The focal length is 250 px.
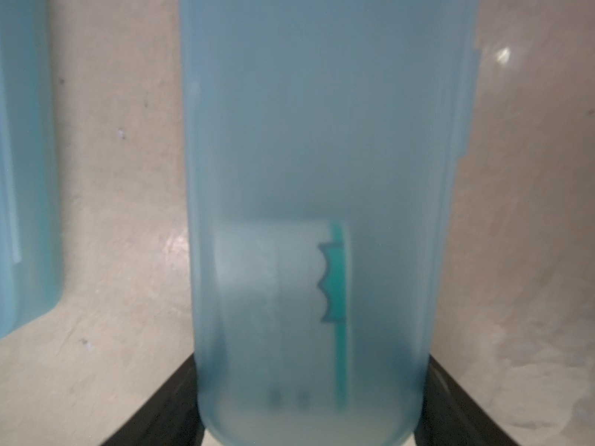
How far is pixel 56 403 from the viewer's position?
0.372ft

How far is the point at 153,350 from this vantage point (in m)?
0.10

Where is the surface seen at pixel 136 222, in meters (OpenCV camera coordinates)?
(-0.059, 0.000, 0.095)

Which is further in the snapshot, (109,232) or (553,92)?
(109,232)

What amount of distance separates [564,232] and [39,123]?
182 millimetres

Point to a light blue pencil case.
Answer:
(324, 135)

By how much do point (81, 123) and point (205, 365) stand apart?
0.287ft

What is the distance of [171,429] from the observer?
6.9 centimetres

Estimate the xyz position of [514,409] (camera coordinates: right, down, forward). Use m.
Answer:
(0.088, 0.070, 0.097)

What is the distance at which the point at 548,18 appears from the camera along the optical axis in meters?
0.07

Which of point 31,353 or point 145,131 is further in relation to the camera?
point 31,353

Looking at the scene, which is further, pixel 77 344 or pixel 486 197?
pixel 77 344

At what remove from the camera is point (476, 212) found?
84mm

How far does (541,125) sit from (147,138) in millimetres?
132

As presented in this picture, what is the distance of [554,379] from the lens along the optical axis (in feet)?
0.30

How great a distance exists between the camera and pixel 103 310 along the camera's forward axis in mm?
103

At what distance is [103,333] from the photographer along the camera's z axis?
0.10 m

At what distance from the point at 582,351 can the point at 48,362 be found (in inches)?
8.40
